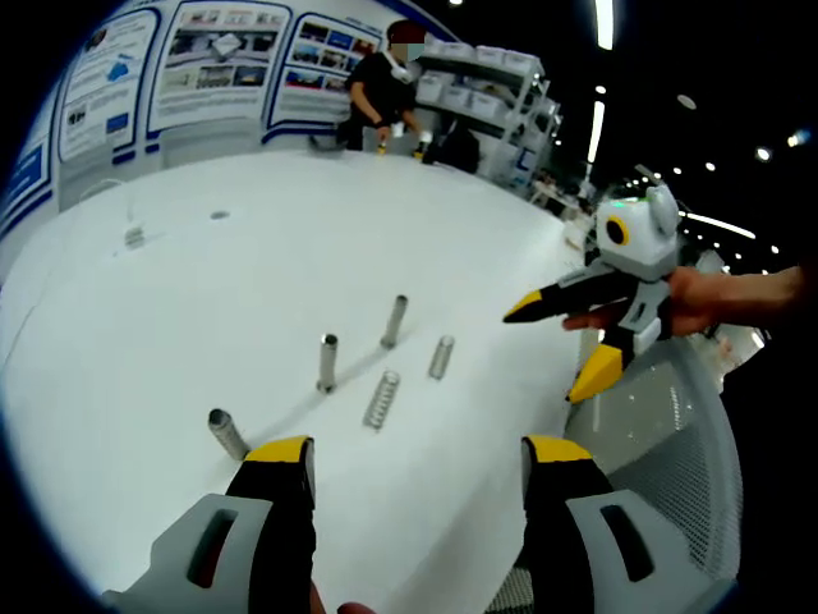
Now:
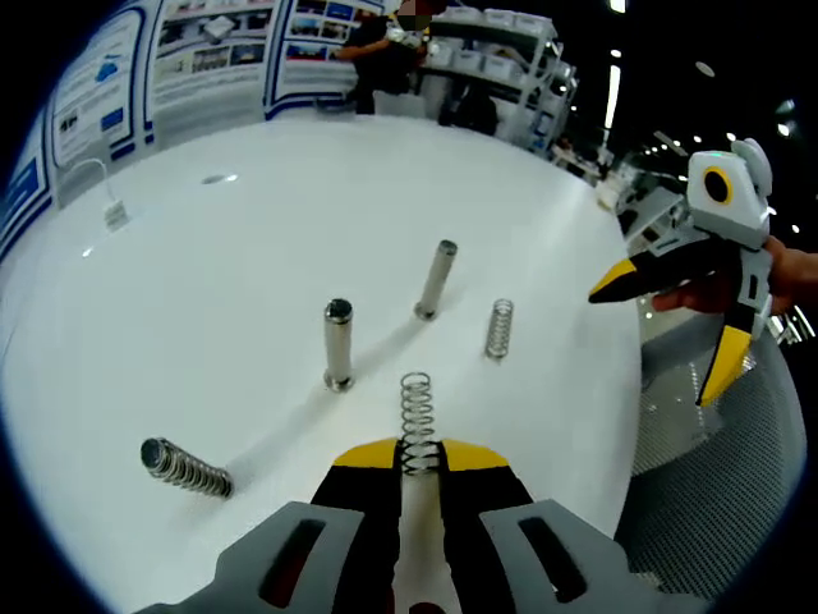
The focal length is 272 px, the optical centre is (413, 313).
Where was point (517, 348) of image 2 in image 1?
[453, 372]
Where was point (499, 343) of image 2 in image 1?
[439, 368]
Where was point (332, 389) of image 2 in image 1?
[321, 392]
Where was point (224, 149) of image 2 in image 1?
[226, 180]
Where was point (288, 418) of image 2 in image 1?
[291, 409]
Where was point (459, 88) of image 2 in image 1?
[446, 123]
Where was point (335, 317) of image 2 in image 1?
[327, 344]
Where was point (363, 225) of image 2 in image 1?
[346, 273]
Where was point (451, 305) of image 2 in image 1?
[408, 337]
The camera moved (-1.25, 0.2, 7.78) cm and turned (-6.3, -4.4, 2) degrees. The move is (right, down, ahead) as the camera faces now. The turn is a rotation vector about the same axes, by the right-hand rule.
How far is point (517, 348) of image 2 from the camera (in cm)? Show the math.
Match in image 1: (453, 372)
Lens distortion: small
Without the rotation = (453, 372) rotated by (6.3, 4.4, -2) degrees = (475, 340)
Parallax in x = 475 - 517 = -42 px
Pixels from centre = 475 - 413 = 62 px
Depth = (focal length * move right - pixels from centre * move ahead) / parallax = (272 * (-1.25) - 62 * 7.78) / (-42) = (-340 - 482.36) / (-42) = -822.36 / (-42) = 19.6 cm
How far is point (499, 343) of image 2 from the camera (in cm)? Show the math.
Match in image 1: (439, 368)
Lens distortion: small
Without the rotation = (439, 368) rotated by (6.3, 4.4, -2) degrees = (461, 337)
Parallax in x = 461 - 499 = -38 px
Pixels from centre = 461 - 413 = 48 px
Depth = (focal length * move right - pixels from centre * move ahead) / parallax = (272 * (-1.25) - 48 * 7.78) / (-38) = (-340 - 373.44) / (-38) = -713.44 / (-38) = 18.8 cm
